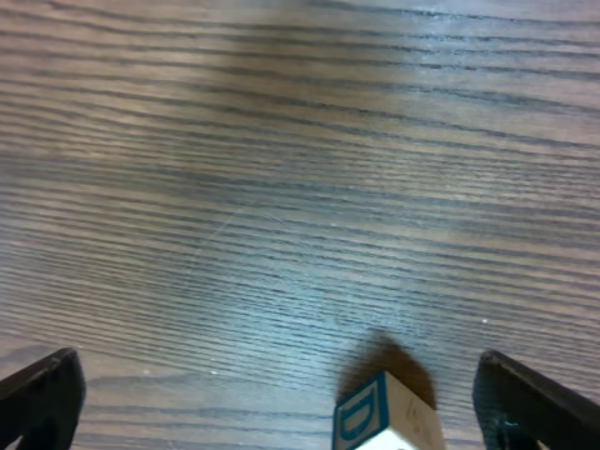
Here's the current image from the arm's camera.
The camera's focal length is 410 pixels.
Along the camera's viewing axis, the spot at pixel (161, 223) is 153 mm out.
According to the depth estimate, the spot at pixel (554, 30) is 118 mm from the camera.
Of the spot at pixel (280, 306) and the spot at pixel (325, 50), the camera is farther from the spot at pixel (280, 306).
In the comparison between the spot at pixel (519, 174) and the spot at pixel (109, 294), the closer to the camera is the spot at pixel (519, 174).
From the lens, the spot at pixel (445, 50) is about 122 mm away.
